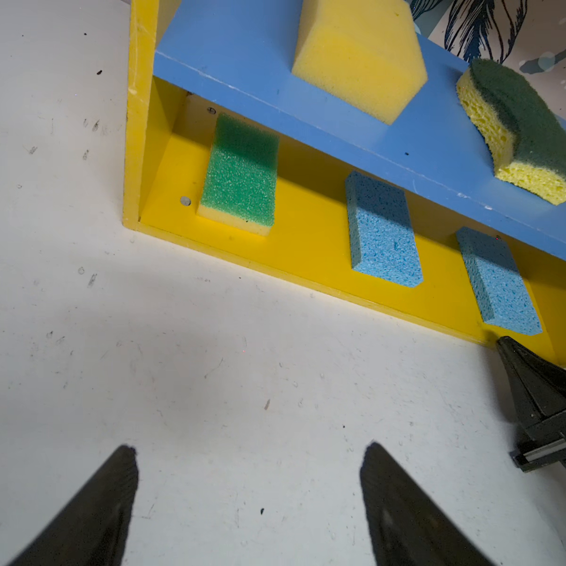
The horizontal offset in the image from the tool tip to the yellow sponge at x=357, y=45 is 6.0 cm right.
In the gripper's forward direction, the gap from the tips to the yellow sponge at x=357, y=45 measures 13.6 cm.
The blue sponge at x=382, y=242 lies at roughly 33.0 cm from the camera.
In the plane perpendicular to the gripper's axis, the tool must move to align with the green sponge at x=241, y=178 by 0.2 cm left and 3.2 cm up.
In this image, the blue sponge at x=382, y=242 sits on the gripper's right.
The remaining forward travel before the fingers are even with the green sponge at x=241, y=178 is 23.8 cm.
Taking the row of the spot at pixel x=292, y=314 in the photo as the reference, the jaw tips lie below it.
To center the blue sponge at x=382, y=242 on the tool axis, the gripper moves 14.5 cm right and 3.1 cm down.
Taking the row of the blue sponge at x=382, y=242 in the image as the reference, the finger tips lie below it.
